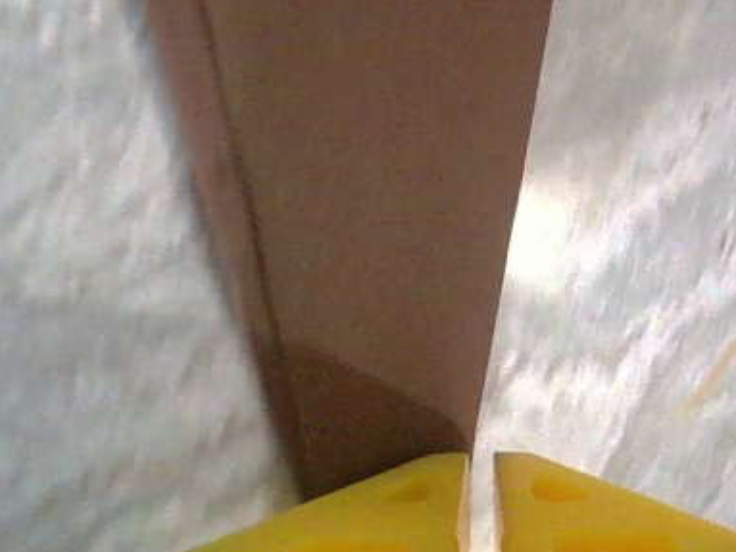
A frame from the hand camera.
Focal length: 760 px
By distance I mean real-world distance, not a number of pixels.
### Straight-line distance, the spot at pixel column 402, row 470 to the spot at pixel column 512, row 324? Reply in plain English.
Straight-line distance, the spot at pixel column 402, row 470 to the spot at pixel column 512, row 324: 2.3 cm.

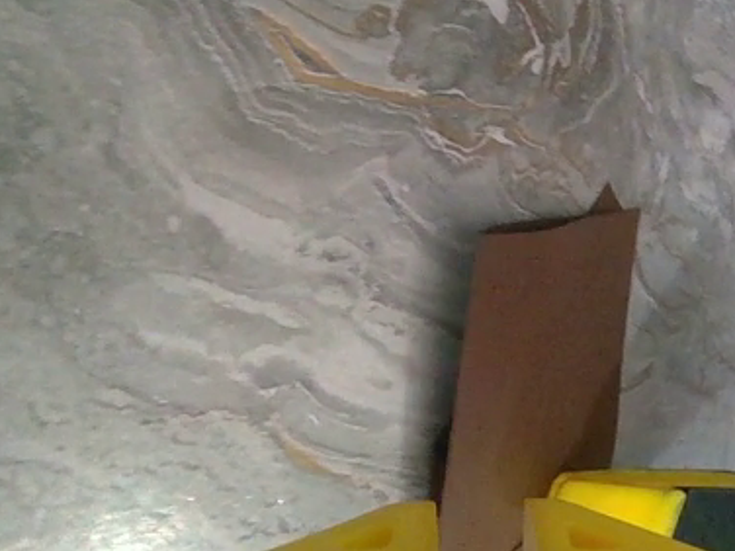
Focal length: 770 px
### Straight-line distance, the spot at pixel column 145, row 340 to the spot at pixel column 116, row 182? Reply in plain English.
Straight-line distance, the spot at pixel column 145, row 340 to the spot at pixel column 116, row 182: 2.7 cm.

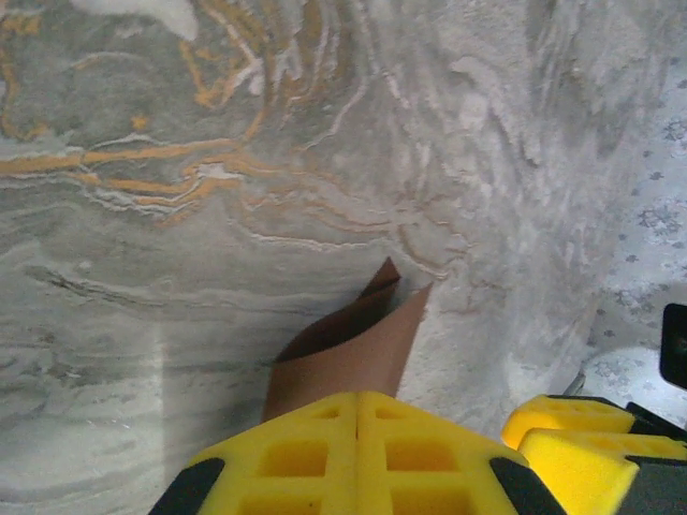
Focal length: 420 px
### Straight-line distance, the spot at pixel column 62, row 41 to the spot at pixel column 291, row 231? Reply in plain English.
Straight-line distance, the spot at pixel column 62, row 41 to the spot at pixel column 291, row 231: 6.3 cm.

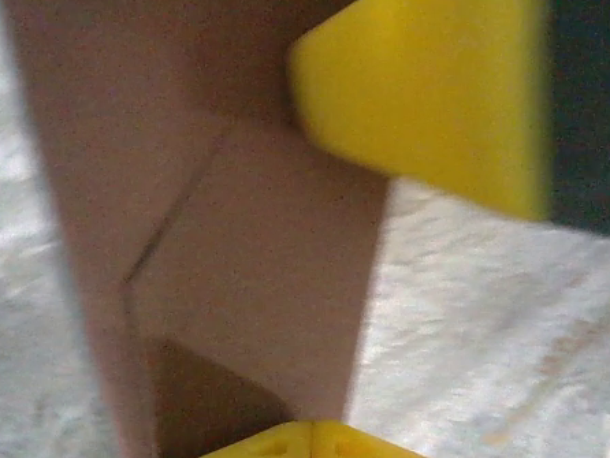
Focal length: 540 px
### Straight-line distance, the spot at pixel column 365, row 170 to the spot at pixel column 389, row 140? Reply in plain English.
Straight-line distance, the spot at pixel column 365, row 170 to the spot at pixel column 389, row 140: 2.7 cm.

